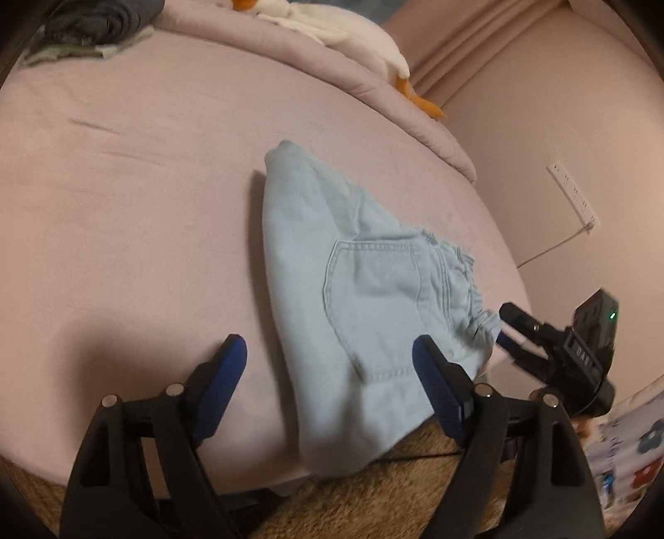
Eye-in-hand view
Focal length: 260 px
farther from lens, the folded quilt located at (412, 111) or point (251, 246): folded quilt located at (412, 111)
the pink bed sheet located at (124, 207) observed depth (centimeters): 11.9
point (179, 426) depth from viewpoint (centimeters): 5.1
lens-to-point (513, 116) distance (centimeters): 96.4
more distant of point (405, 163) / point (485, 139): point (485, 139)
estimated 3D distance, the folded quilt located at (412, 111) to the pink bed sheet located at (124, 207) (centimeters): 78.3
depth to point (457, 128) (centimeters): 128.6
